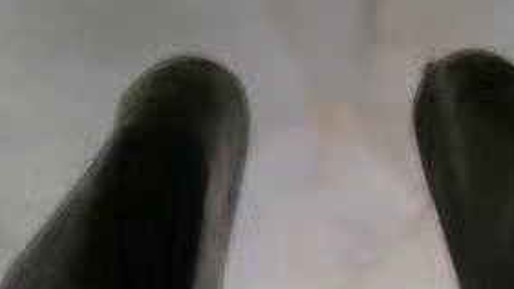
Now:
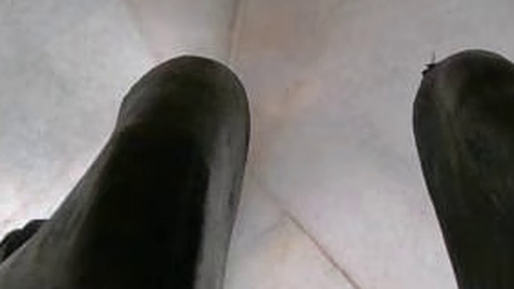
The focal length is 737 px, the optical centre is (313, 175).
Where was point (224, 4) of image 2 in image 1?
[362, 14]
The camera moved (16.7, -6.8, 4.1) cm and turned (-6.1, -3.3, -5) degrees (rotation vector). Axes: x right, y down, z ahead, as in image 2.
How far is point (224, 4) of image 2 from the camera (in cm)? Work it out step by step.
Same point in image 1: (362, 14)
Lens distortion: small
Without the rotation = (362, 14) rotated by (6.1, 3.3, 5) degrees = (425, -65)
Disparity in x = 425 - 224 = 201 px
Pixels from centre = 425 - 313 = 112 px
Depth = (focal length × move right - pixels from centre × move ahead) / disparity = (737 × 16.7 - 112 × 4.1) / 201 = (12307.9 - 459.2) / 201 = 11848.7 / 201 = 58.9 cm
